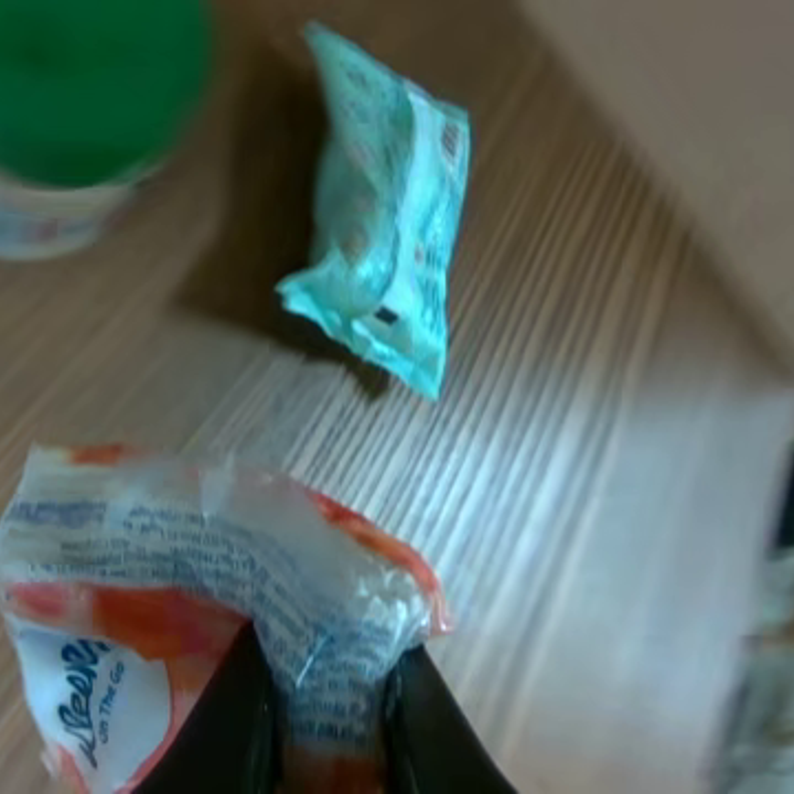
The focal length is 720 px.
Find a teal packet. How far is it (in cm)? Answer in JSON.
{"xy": [371, 285], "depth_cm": 24.2}
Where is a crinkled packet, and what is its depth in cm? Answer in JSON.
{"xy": [155, 550], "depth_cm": 9.7}
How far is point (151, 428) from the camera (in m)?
0.232
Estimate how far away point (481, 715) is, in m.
0.285
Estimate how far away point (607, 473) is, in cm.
34.7
